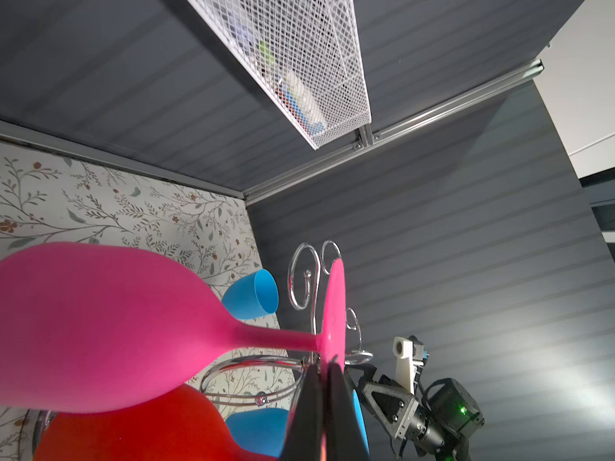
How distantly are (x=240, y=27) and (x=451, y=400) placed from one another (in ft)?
1.89

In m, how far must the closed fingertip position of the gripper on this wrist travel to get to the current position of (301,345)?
0.03

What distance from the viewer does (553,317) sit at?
2.157ft

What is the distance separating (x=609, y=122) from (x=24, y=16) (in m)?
2.73

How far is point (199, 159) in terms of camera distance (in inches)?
25.26

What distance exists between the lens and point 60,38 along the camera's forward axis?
306 millimetres

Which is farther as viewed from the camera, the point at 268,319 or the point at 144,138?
the point at 268,319

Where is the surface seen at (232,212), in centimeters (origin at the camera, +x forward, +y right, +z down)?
(79.7, -22.5, -5.2)

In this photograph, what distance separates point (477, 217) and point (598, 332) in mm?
396

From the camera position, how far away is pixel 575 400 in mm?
638

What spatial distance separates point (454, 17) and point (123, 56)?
0.52 meters

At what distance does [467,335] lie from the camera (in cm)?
72.3

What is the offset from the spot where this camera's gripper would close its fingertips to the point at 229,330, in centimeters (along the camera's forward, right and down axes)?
(3.8, -4.3, -0.4)

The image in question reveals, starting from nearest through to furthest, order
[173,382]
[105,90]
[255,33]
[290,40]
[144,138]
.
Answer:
1. [173,382]
2. [255,33]
3. [290,40]
4. [105,90]
5. [144,138]

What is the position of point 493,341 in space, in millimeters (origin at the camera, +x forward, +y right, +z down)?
(701, 529, 293)

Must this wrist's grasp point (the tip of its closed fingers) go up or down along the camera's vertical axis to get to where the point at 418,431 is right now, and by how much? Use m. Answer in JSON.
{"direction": "down", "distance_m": 0.279}

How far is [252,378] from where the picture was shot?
641 mm

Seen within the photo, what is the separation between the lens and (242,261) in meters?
0.76

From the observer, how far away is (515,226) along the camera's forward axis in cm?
69.2

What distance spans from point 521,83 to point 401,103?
0.36 metres

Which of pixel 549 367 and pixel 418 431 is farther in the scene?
pixel 549 367

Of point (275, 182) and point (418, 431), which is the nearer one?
point (418, 431)

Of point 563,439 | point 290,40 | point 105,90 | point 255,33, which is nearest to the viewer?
point 255,33

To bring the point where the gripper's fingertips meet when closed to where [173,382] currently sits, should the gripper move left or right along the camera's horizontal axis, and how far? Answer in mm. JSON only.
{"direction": "left", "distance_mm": 70}

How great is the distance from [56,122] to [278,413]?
1.678 feet

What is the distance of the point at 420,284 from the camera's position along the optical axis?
30.26 inches

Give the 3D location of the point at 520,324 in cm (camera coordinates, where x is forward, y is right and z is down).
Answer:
(68.2, 59.1, 24.4)
